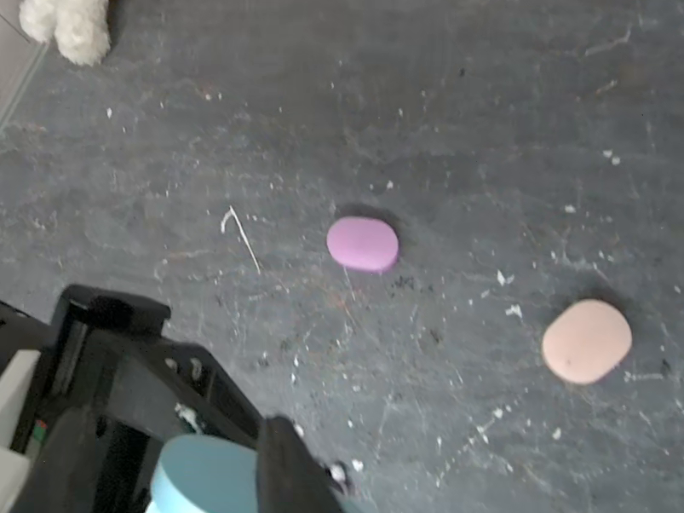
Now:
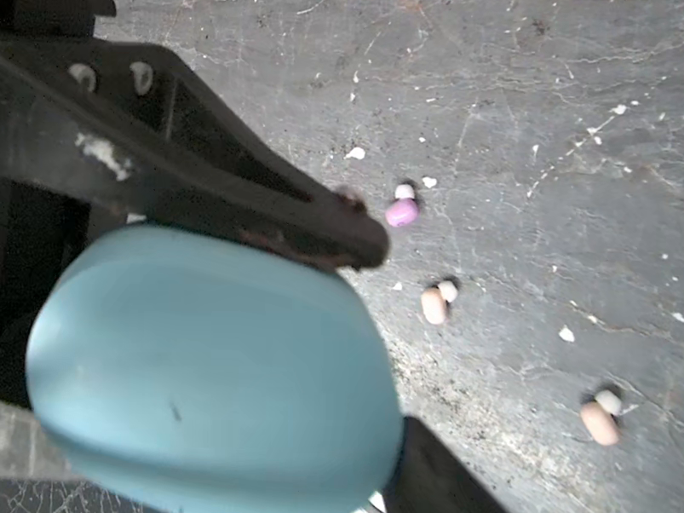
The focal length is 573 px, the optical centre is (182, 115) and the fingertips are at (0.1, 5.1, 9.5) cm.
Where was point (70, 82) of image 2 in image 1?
[167, 369]
